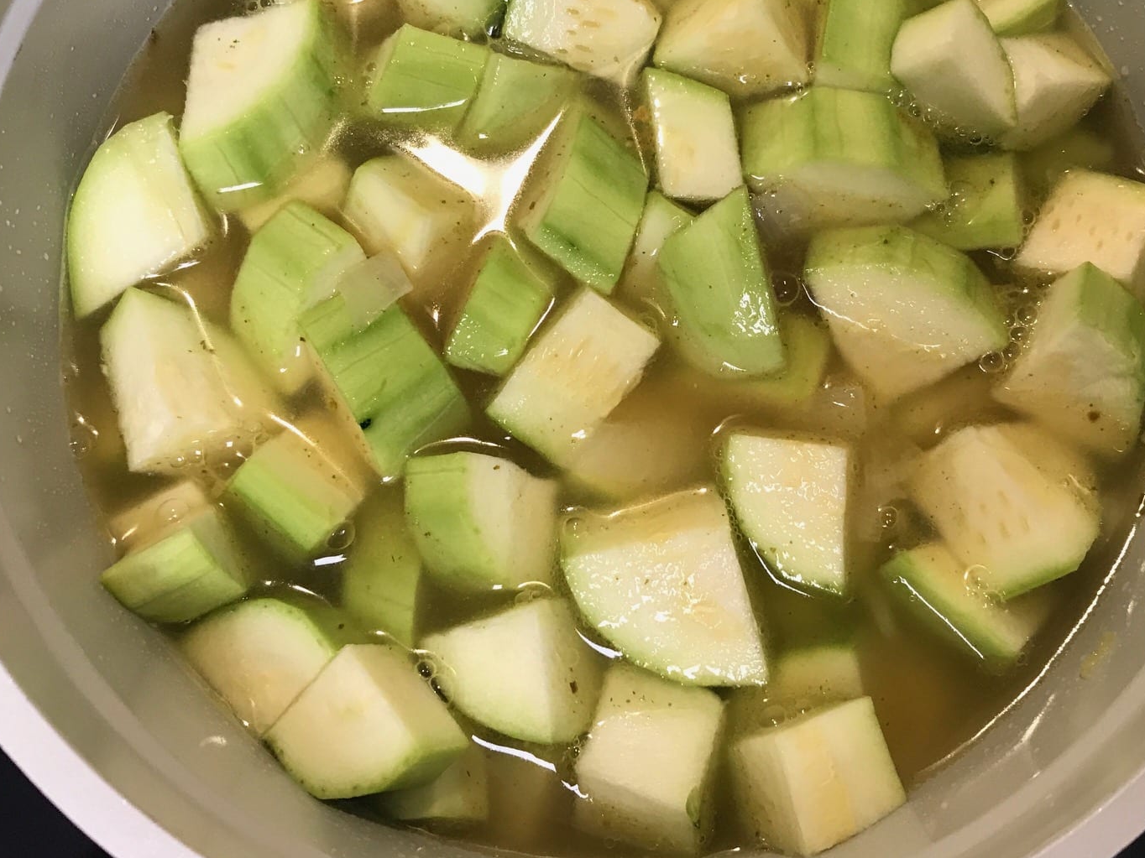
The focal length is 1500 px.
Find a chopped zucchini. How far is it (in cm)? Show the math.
Pixel: (901, 306)
Opposite edges: (807, 254), (990, 352)
Size in pixels = sqrt((990 - 807)^2 + (352 - 254)^2) = 208 px
Real size ≈ 4.1 cm
Depth = focal length * real size / size in pixels = 1500 * 4.1 / 208 = 29.6 cm
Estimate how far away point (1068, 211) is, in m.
0.307
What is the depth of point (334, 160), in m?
0.310
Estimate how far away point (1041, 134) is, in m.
0.317
